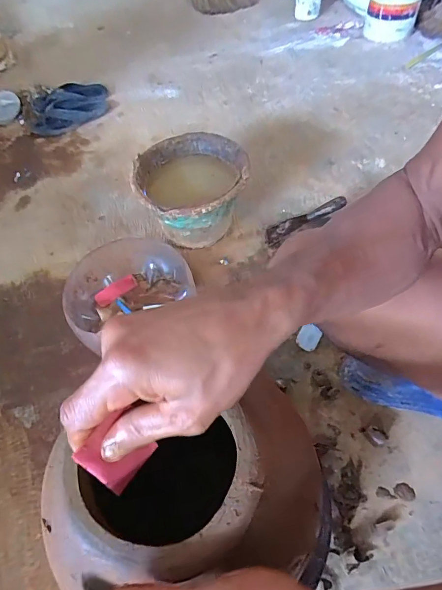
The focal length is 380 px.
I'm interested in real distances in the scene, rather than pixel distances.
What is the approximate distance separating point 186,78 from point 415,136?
0.78 metres

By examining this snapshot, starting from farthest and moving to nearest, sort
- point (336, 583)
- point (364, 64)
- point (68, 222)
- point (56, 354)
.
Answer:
point (364, 64), point (68, 222), point (56, 354), point (336, 583)

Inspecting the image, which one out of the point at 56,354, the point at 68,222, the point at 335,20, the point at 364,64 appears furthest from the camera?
the point at 335,20

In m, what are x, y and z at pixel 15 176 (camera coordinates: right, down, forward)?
(-0.612, -0.351, 1.121)

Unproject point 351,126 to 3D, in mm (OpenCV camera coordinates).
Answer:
(372, -480, 1129)

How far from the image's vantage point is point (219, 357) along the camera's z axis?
213 millimetres

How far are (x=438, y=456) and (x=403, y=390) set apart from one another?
11.5 cm

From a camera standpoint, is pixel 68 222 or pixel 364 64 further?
pixel 364 64

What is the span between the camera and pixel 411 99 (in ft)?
3.91

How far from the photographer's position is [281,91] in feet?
4.11

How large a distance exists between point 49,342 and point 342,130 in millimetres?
966

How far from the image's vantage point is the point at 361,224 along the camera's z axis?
331 mm

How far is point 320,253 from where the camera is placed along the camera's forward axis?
0.957ft

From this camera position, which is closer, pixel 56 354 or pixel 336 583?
pixel 336 583

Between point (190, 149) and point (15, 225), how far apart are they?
50.4cm

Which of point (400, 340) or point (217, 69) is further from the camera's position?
point (217, 69)

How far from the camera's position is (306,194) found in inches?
38.56

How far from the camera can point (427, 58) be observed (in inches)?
50.93

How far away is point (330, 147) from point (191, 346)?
1.01 m

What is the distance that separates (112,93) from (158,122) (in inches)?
9.43

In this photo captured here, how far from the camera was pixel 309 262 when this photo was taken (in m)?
0.28

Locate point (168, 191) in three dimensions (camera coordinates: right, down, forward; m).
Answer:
(-0.123, -0.239, 0.893)

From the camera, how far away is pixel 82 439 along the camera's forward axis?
0.22 meters
